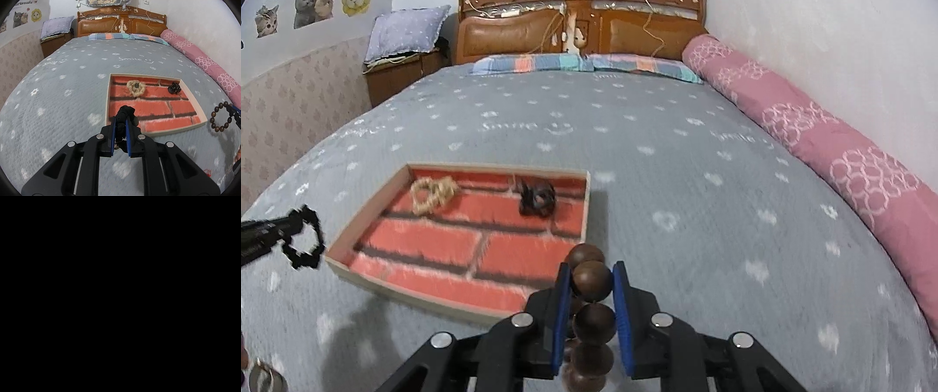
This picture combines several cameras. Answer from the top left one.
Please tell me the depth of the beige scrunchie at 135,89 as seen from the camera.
31 centimetres.
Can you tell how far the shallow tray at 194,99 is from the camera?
28 centimetres.
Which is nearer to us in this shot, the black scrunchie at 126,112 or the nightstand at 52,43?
The black scrunchie.
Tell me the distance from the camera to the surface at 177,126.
23 centimetres.
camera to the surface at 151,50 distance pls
81 centimetres.
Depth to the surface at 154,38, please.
123 centimetres.
